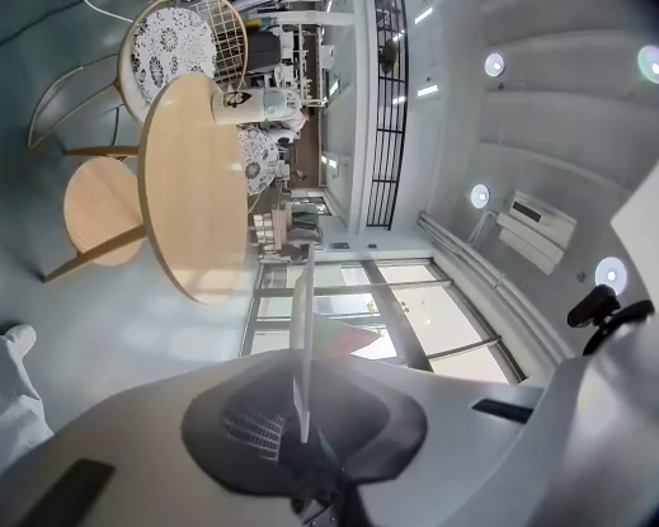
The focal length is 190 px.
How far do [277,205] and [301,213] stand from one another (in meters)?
1.461

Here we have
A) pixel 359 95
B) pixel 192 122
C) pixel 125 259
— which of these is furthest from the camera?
pixel 359 95

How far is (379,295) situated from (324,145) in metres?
4.671

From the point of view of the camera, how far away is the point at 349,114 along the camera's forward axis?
3.741 meters

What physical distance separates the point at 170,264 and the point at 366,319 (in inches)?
126.61

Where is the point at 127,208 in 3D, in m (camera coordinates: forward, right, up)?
(0.433, -0.695, 0.190)

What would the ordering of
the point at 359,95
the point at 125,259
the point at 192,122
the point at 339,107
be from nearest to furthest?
the point at 192,122 < the point at 125,259 < the point at 359,95 < the point at 339,107

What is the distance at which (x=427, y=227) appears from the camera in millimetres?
4788

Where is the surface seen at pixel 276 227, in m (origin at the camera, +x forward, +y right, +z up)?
(3.186, -0.918, 0.620)

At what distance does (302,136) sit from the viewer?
198.89 inches

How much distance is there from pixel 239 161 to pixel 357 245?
3856 millimetres

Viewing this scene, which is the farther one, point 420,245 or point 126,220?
point 420,245

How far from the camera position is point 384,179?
4.454m

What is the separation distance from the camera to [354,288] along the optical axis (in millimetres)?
3648

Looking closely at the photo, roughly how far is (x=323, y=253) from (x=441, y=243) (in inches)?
112.53

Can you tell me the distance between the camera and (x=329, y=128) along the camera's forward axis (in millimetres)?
4914

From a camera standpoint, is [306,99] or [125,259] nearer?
[125,259]

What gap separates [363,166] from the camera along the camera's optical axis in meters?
4.059

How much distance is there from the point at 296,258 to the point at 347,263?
1151 millimetres

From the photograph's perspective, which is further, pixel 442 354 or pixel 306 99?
pixel 306 99

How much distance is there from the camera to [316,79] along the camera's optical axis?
10.604 ft

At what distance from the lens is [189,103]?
0.224 meters

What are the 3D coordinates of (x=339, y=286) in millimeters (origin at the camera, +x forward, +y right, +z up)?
(3664, 197, -438)
